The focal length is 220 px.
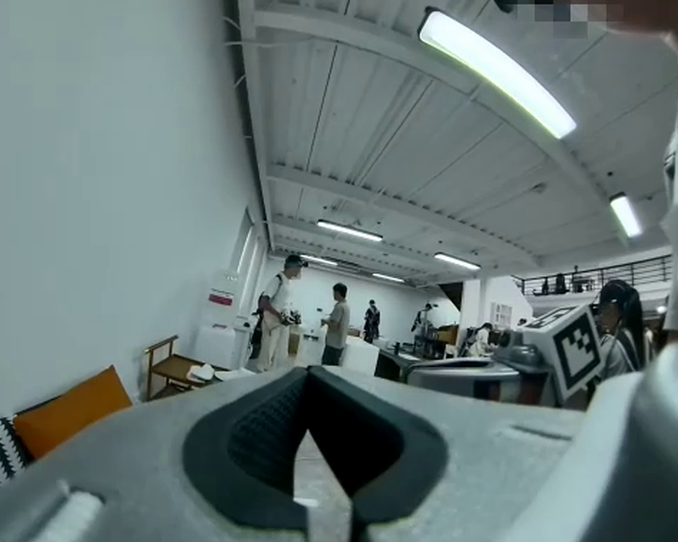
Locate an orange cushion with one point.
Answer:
(72, 409)

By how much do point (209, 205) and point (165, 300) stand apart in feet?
2.742

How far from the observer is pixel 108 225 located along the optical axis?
55.5 cm

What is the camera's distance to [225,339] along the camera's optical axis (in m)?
1.525

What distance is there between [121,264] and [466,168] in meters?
2.937

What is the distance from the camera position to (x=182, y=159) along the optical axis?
3.151ft

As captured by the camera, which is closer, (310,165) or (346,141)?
(346,141)

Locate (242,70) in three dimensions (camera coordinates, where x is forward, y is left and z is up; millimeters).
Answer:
(1244, 709, 1627)

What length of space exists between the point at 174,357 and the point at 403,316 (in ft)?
17.057

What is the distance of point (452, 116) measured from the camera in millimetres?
1502

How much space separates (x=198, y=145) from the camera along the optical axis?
3.538ft

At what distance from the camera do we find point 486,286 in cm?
501.6

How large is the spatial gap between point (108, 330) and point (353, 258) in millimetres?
4633

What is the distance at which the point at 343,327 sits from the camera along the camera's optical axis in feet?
9.802

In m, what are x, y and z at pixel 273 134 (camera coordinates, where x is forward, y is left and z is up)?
(2.009, 0.667, 1.478)

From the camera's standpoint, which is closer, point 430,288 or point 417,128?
point 417,128

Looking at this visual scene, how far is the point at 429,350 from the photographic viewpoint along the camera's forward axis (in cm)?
574.2

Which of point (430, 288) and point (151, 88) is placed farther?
point (430, 288)
